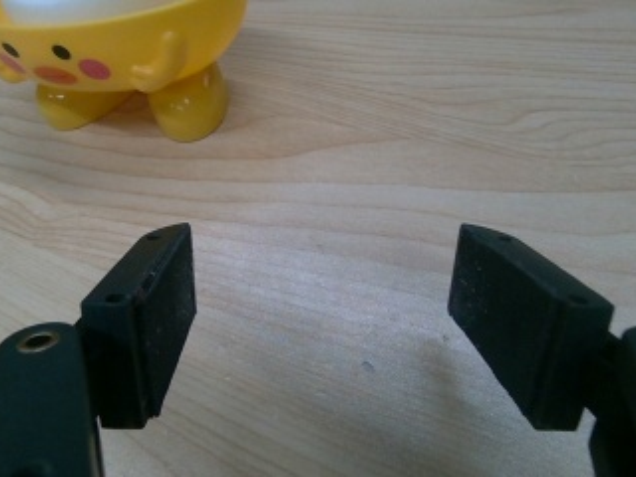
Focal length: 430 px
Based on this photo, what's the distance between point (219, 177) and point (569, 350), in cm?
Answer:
12.5
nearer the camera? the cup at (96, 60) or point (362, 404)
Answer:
point (362, 404)
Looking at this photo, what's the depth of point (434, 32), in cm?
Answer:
19.9
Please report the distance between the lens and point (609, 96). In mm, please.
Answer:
166
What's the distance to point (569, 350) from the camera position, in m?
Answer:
0.071
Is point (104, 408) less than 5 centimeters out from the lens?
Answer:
no
